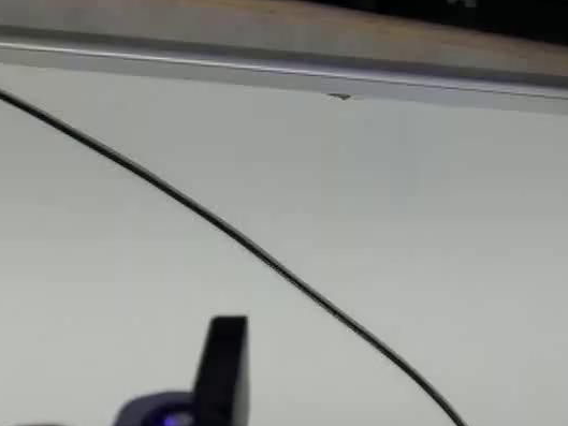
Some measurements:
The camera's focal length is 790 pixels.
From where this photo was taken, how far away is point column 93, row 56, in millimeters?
It's 505 mm away.
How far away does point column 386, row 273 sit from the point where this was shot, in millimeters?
507 mm, roughly.
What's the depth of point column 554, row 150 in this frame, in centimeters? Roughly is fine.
Approximately 50 cm.
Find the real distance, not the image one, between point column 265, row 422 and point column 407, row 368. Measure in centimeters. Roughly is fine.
Somewhere around 10 cm.
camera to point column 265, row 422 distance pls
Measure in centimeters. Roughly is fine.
About 52 cm from the camera.
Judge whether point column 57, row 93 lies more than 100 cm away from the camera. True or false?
False
